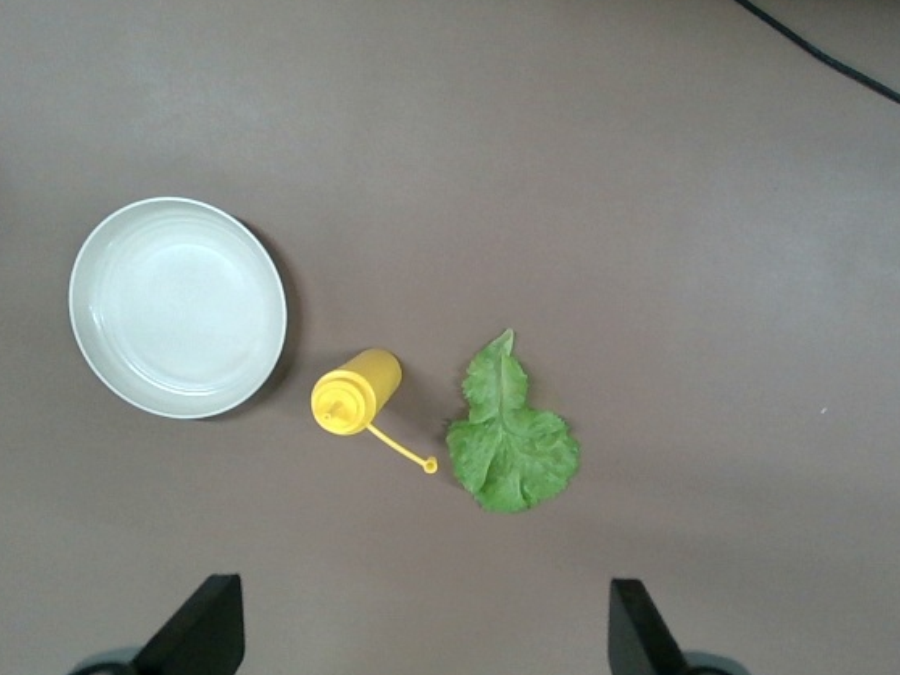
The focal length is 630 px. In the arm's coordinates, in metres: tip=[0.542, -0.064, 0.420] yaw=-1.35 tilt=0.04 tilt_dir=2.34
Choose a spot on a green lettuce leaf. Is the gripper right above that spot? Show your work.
Green lettuce leaf: at (513, 452)
Where the gripper would land: (473, 368)
Offset right in the image ≈ 0.036 m
Offset up in the image ≈ -0.078 m
Image right, in the arm's axes = (cos(yaw), sin(yaw)) = (cos(-1.35), sin(-1.35)) = (0.219, -0.976)
Image up, in the arm's axes = (-sin(yaw), cos(yaw)) = (0.976, 0.219)
Move = offset right × image right + offset up × image up = 0.036 × (0.219, -0.976) + (-0.078) × (0.976, 0.219) = (-0.068, -0.052) m
New position = tip + move = (0.542, -0.064) + (-0.068, -0.052) = (0.474, -0.116) m
Length of the move = √((-0.068)² + (-0.052)²) = 0.086 m
Lined up (within 0.02 m)? 0.086 ≥ 0.02, so no
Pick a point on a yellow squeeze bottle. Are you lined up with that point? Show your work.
Yellow squeeze bottle: at (349, 396)
Where the gripper would land: (473, 368)
Offset right in the image ≈ -0.083 m
Offset up in the image ≈ 0.002 m
Image right, in the arm's axes = (cos(yaw), sin(yaw)) = (cos(-1.35), sin(-1.35)) = (0.219, -0.976)
Image up, in the arm's axes = (-sin(yaw), cos(yaw)) = (0.976, 0.219)
Move = offset right × image right + offset up × image up = -0.083 × (0.219, -0.976) + 0.002 × (0.976, 0.219) = (-0.016, 0.081) m
New position = tip + move = (0.542, -0.064) + (-0.016, 0.081) = (0.526, 0.017) m
Length of the move = √((-0.016)² + 0.081²) = 0.083 m
Lined up (within 0.02 m)? 0.083 ≥ 0.02, so no
